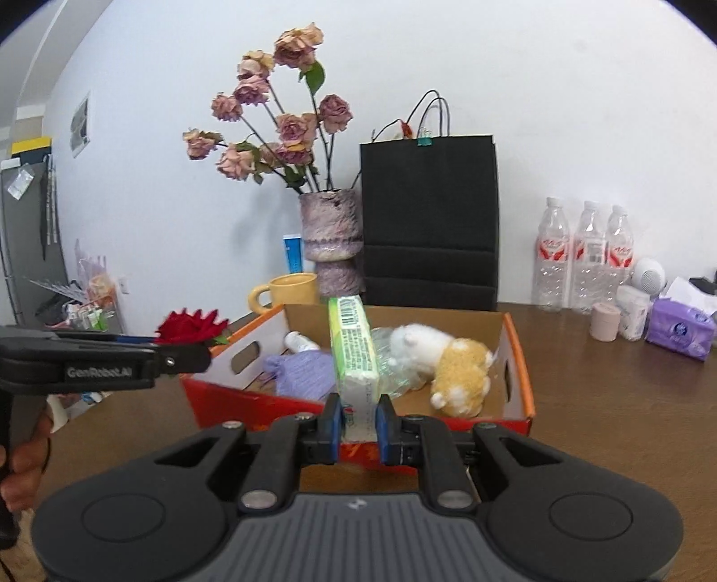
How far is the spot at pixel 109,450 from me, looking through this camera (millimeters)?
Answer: 292
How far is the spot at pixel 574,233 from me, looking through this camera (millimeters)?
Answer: 539
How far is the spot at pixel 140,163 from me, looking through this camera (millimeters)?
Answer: 1021
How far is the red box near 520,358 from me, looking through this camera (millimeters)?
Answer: 290
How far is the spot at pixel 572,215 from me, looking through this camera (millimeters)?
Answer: 539
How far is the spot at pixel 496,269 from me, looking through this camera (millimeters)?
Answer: 536
